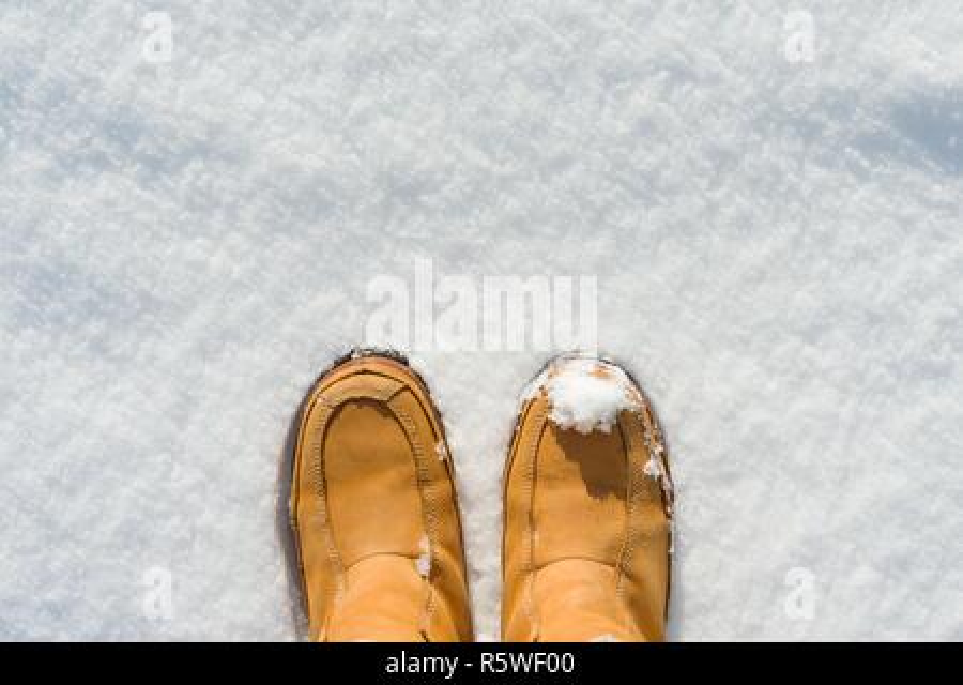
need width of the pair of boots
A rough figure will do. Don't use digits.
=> two hundred forty-seven millimetres
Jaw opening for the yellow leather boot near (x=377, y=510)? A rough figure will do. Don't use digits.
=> one hundred eight millimetres
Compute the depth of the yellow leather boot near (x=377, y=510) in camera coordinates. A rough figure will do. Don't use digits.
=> one thousand one hundred nineteen millimetres
